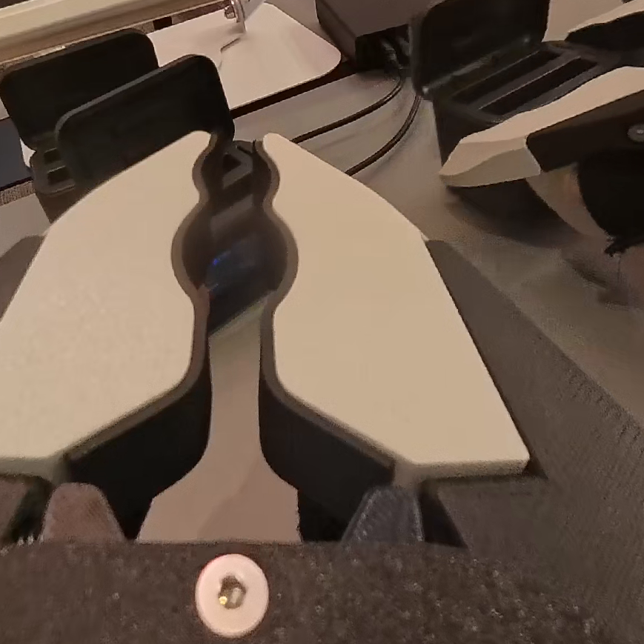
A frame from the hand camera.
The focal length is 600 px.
(1) The spot at pixel (135, 215) or the dark charger near (236, 273), farther from camera?
Solution: The dark charger near (236, 273)
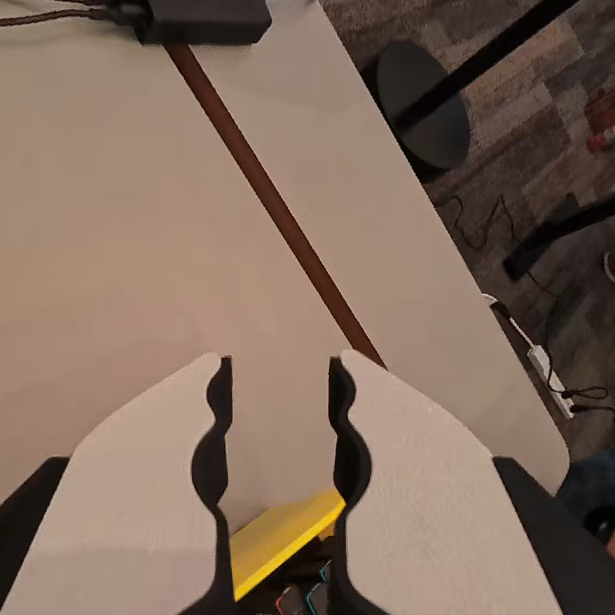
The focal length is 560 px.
(2) The spot at pixel (500, 27) or the spot at pixel (546, 510), farther from camera?
Solution: The spot at pixel (500, 27)
